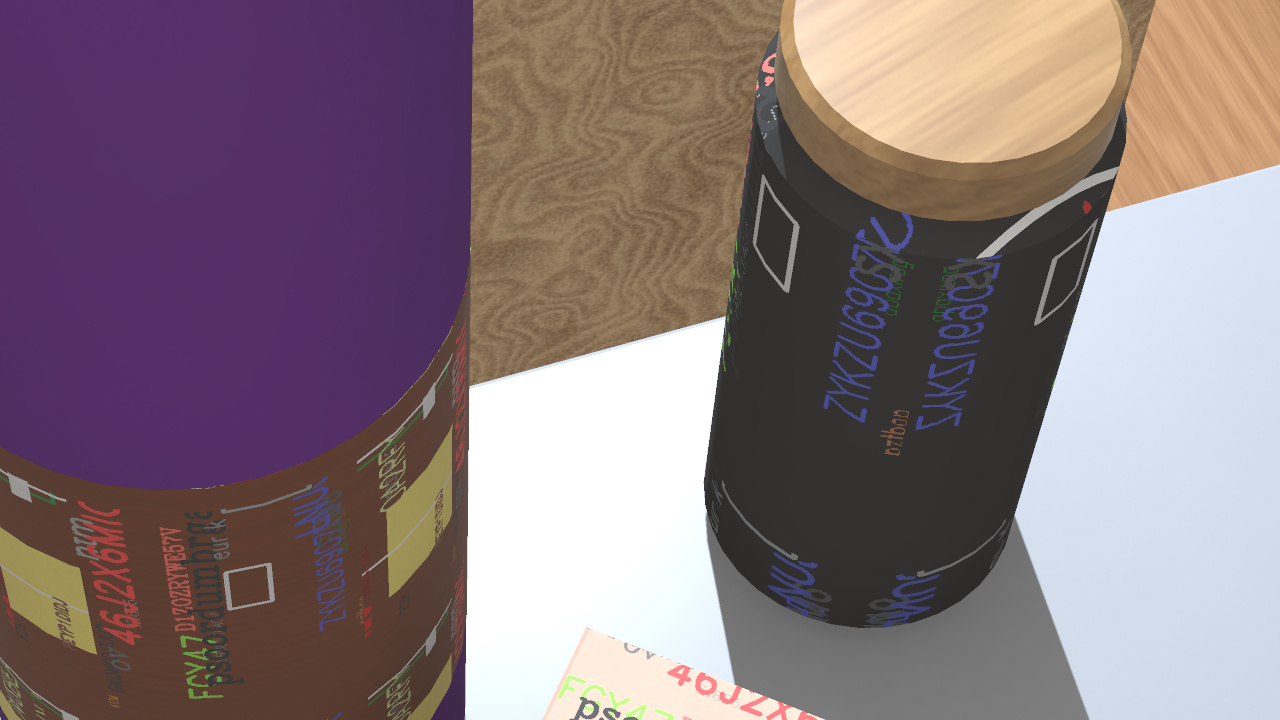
(1) Tell me the distance from the viewpoint to the jar at (905,290). I need it in cm.
Solution: The distance from the camera to the jar at (905,290) is 51.5 cm.
(2) the depth at the surface at (814,33)? I need it in cm.
Solution: Relative to the camera, the surface at (814,33) sits at a depth of 50.5 cm.
(3) Camera distance of the surface at (1146,383)? I need it in cm.
Solution: The distance from the camera to the surface at (1146,383) is 65.4 cm.
(4) Is the surface at (981,50) less than 40 cm away from where the picture was taken? Write 1 for yes and 0 for no.
Solution: 0
(5) how far is it the surface at (814,33) to the jar at (905,290)
I need it in cm.
Solution: The real-world distance between the surface at (814,33) and the jar at (905,290) is approximately 4.6 cm.
